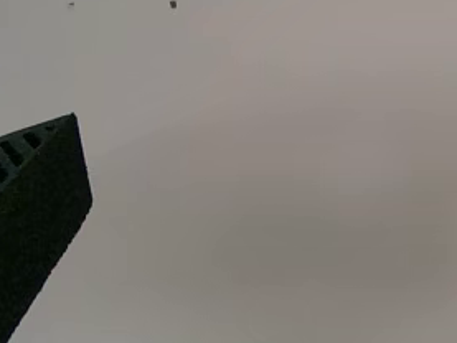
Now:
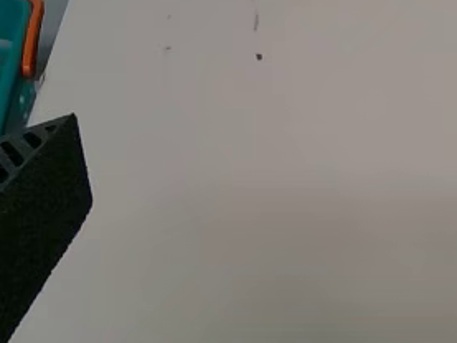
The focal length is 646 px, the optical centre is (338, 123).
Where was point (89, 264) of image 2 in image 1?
hidden
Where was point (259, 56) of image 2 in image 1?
[174, 4]
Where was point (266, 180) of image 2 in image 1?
[192, 144]
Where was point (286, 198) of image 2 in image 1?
[214, 162]
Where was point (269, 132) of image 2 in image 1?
[191, 90]
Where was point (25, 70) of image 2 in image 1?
out of view
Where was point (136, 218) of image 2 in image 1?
hidden
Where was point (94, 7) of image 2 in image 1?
out of view
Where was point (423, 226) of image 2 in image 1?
[359, 177]
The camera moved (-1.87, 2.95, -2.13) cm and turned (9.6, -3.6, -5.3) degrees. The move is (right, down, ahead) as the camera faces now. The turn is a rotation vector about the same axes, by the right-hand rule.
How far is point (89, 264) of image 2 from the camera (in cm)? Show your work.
Same point in image 1: hidden, so can't triangulate
Estimated depth ≈ 30.5 cm
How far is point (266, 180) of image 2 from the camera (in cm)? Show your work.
Same point in image 1: (192, 144)
Lens distortion: small
Without the rotation = (192, 144) rotated by (-9.6, 3.6, 5.3) degrees = (226, 241)
Parallax in y = 241 − 180 = 61 px
Pixels from centre = 241 − 123 = 118 px
Depth = (focal length × move down − pixels from centre × move ahead) / parallax = (646 × 2.95 − 118 × (-2.13)) / 61 = (1905.7 − (-251.34)) / 61 = 2157.04 / 61 = 35.4 cm
